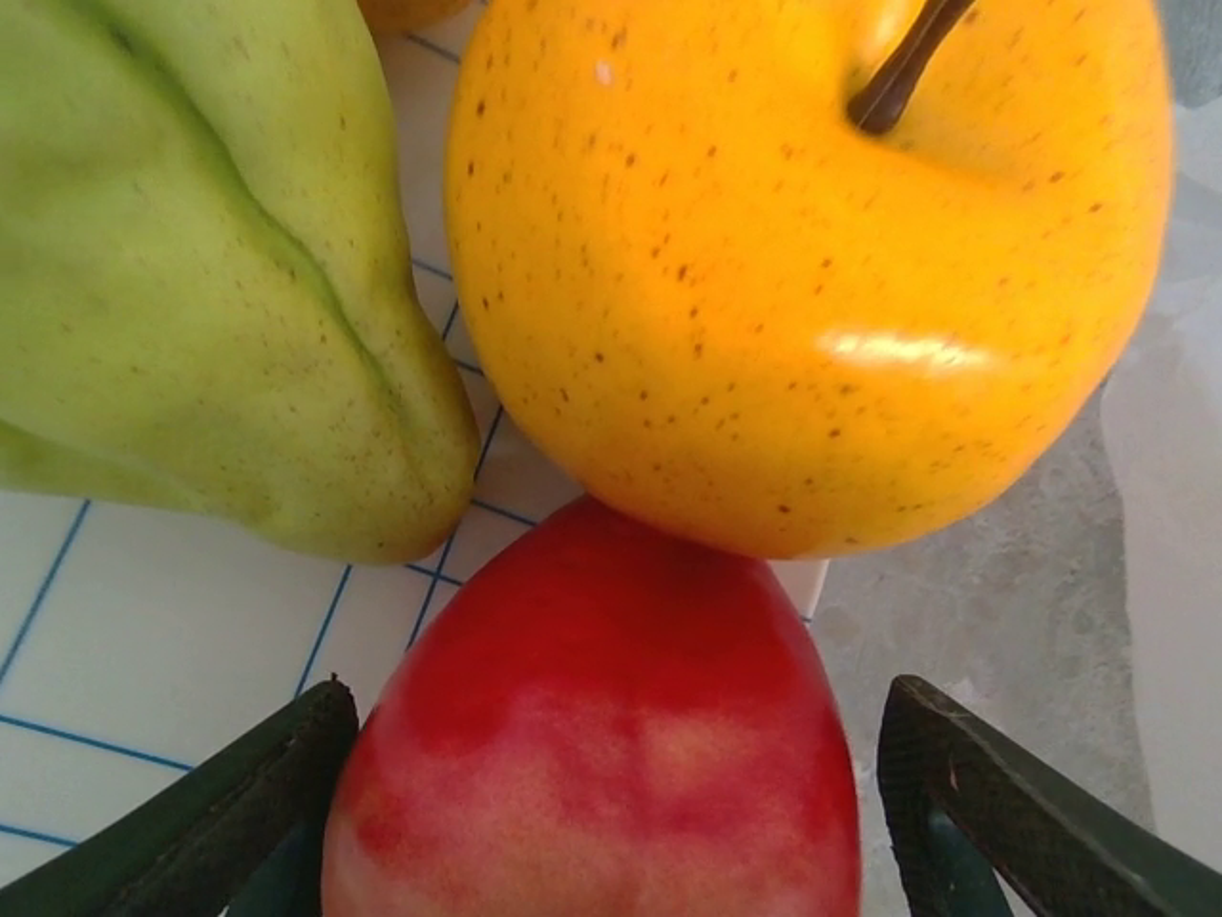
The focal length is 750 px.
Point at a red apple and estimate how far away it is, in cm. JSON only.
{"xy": [600, 746], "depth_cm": 7.0}
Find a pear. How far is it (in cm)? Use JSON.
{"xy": [210, 268], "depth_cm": 6.4}
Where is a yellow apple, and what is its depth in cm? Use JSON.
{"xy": [802, 268], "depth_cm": 6.1}
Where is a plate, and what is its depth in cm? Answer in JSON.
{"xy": [153, 648], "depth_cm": 10.2}
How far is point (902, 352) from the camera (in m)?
0.06
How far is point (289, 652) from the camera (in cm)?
10.7
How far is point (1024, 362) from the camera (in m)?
0.07
